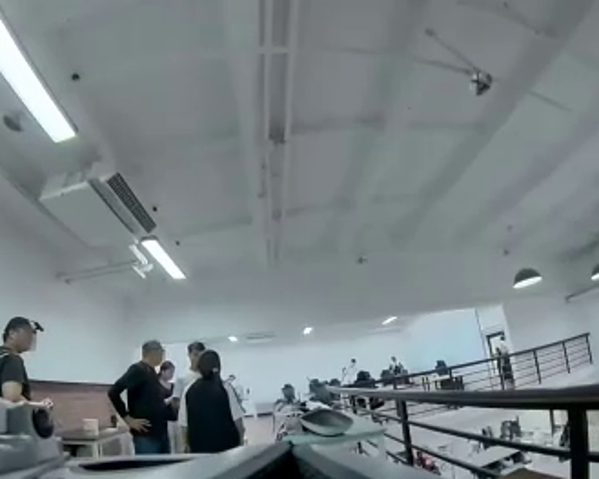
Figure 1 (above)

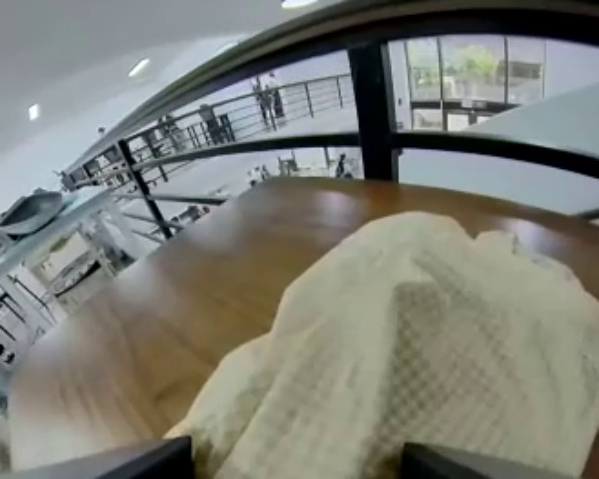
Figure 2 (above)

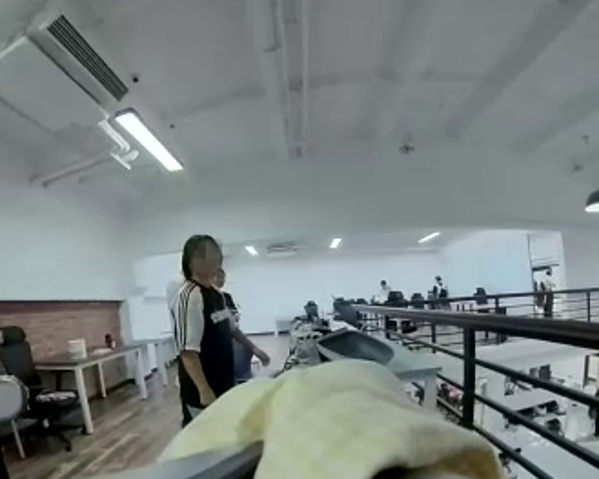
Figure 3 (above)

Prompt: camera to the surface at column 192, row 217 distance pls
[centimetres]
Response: 423

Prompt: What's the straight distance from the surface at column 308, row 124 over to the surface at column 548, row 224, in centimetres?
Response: 461

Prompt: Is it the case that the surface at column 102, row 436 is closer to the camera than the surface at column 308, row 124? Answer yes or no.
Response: yes

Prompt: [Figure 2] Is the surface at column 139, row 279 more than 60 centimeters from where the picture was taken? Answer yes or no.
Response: no

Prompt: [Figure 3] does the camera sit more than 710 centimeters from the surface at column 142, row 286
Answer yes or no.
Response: no

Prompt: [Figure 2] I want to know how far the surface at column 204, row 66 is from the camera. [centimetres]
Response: 66

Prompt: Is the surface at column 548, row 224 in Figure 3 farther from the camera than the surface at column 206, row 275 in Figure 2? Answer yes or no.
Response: yes

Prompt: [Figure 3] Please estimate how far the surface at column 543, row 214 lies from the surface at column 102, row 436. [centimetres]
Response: 714

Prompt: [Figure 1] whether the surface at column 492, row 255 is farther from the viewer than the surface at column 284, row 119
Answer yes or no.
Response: yes

